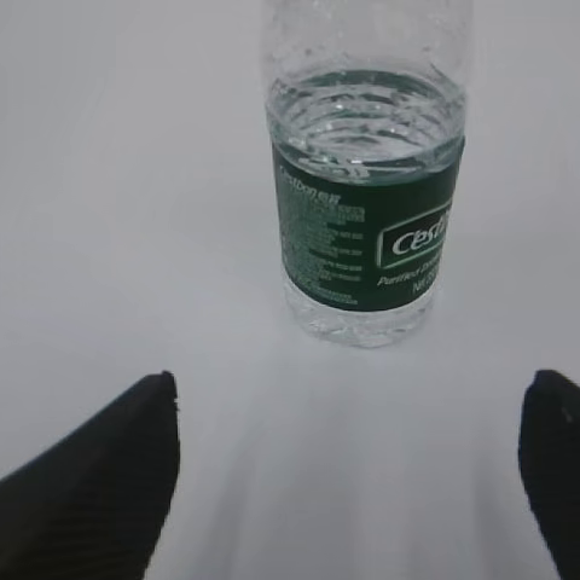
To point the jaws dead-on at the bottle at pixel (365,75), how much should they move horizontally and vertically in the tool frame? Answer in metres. The gripper should go 0.007m right and 0.054m up.
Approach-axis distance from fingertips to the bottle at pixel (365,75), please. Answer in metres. The bottle at pixel (365,75) is 0.067m ahead.
